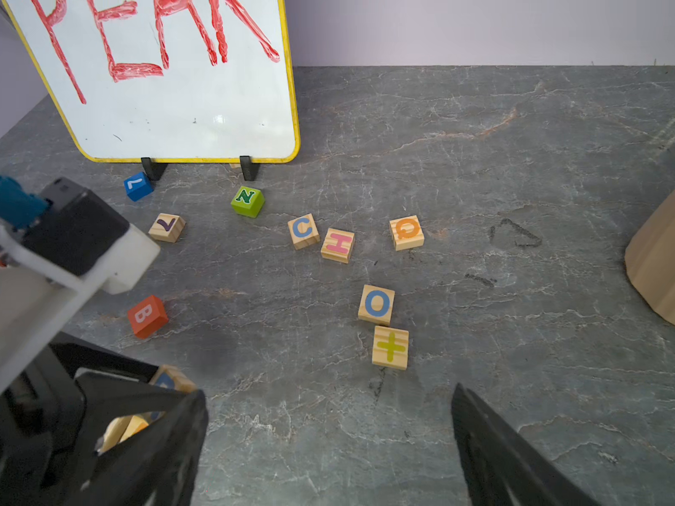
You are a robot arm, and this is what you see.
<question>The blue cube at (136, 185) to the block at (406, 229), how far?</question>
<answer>36.3cm</answer>
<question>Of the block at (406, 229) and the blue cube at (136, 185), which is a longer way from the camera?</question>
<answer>The blue cube</answer>
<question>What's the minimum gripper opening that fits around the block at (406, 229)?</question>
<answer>3.2cm</answer>
